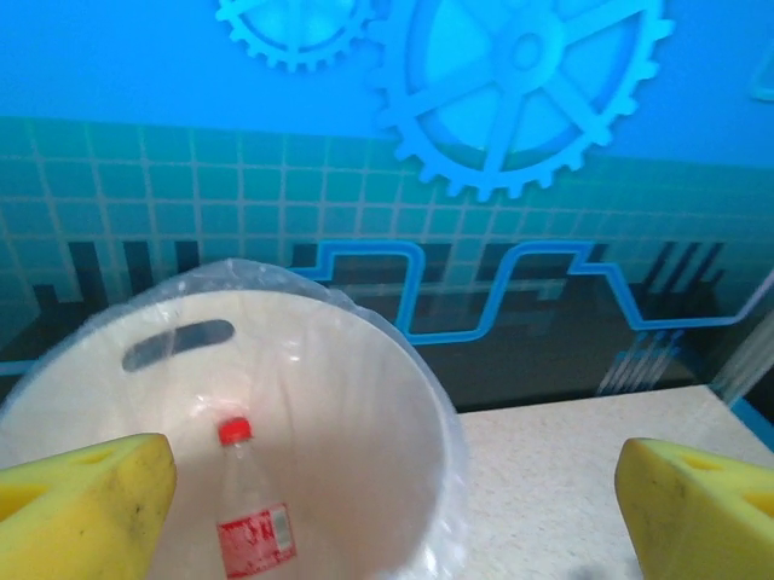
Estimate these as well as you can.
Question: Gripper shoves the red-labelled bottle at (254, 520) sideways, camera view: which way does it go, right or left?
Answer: Left

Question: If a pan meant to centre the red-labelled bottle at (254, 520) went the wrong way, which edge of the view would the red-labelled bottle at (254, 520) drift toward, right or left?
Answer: Left

